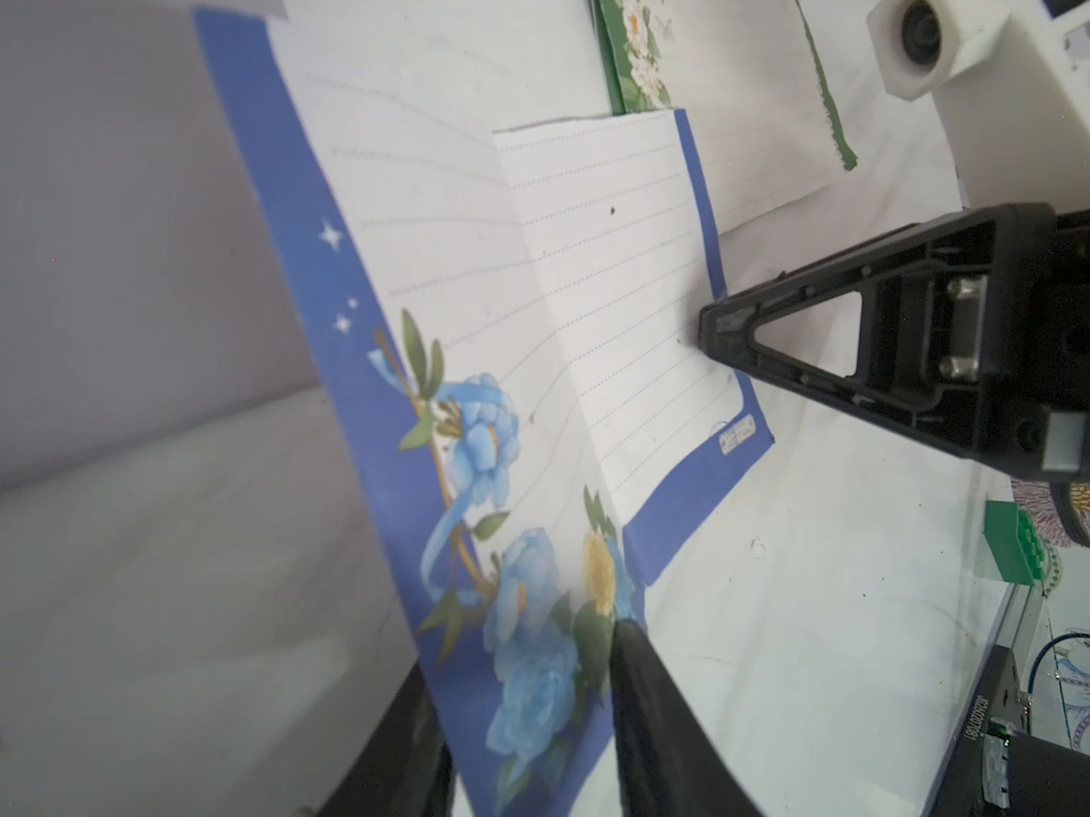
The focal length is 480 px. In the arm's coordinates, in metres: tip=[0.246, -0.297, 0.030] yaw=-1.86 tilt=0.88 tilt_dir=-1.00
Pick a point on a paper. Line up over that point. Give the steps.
Paper: at (712, 43)
Where the gripper would land: (542, 649)
Error right in the picture ≈ 0.098 m
Error up in the picture ≈ 0.190 m
Picture right, in the arm's axes = (cos(yaw), sin(yaw)) = (cos(-1.86), sin(-1.86)) = (-0.285, -0.958)
Picture up, in the arm's axes = (-sin(yaw), cos(yaw)) = (0.958, -0.285)
Move = error right × picture right + error up × picture up = 0.098 × (-0.285, -0.958) + 0.190 × (0.958, -0.285) = (0.154, -0.148) m
New position = tip + move = (0.246, -0.297) + (0.154, -0.148) = (0.400, -0.445) m
Length of the move = √(0.154² + (-0.148)²) = 0.214 m
Lined up already (within 0.02 m)? 0.214 ≥ 0.02, so no
